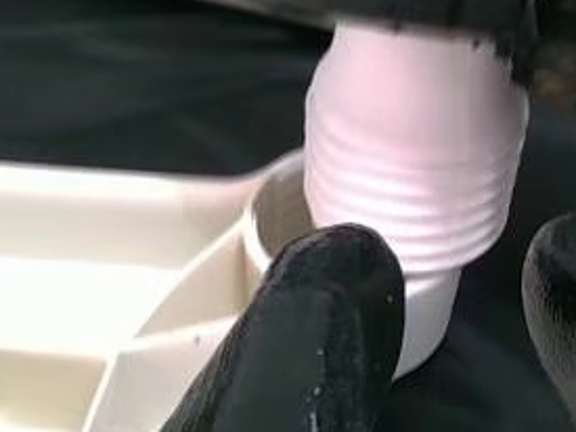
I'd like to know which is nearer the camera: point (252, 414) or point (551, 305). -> point (252, 414)
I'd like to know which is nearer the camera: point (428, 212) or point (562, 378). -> point (562, 378)
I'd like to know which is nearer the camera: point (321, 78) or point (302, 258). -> point (302, 258)
